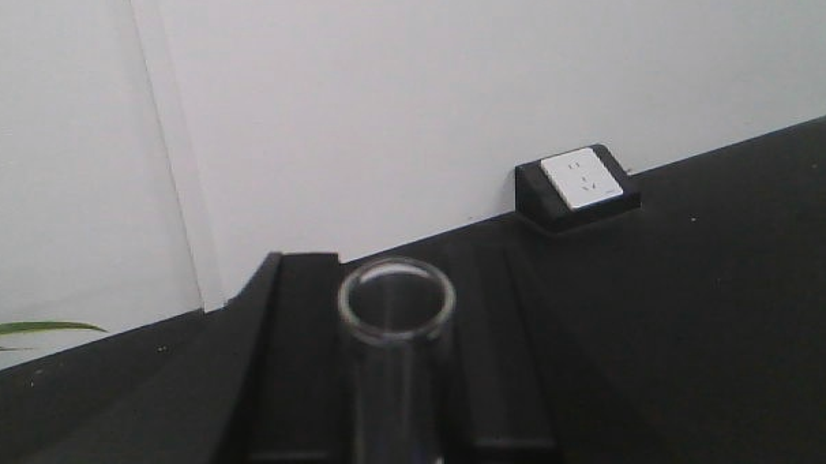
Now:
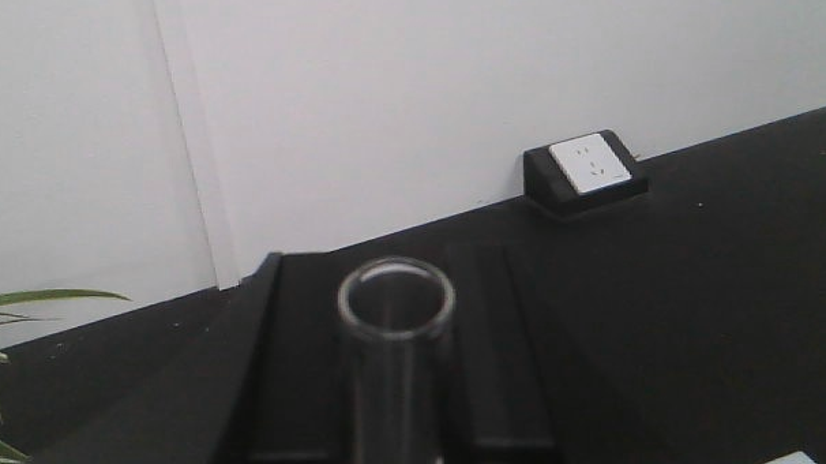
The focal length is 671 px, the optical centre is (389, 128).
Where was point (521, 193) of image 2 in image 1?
[512, 208]
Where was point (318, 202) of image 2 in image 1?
[305, 220]
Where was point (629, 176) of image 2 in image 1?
[620, 191]
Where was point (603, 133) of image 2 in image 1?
[594, 147]
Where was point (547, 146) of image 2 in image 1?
[538, 161]
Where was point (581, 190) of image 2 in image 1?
[573, 205]
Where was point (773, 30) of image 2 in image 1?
[762, 42]
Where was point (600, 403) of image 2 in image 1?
on the gripper
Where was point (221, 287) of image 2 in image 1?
[207, 309]
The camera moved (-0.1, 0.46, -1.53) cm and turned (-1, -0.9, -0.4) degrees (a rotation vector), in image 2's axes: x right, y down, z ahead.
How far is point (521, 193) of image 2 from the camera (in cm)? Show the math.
Match in image 1: (512, 208)
Lens distortion: small
Corrected for the turn = (512, 208) rotated by (1, 0.9, 0.4) degrees = (522, 197)
Disparity in y = 197 - 193 = 4 px, too small to triangulate
Depth: about 97.5 cm
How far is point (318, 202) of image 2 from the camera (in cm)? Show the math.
Match in image 1: (305, 220)
Lens distortion: small
Corrected for the turn = (305, 220) rotated by (1, 0.9, 0.4) degrees = (315, 207)
Disparity in y = 207 - 202 = 5 px, too small to triangulate
Depth: about 85.4 cm
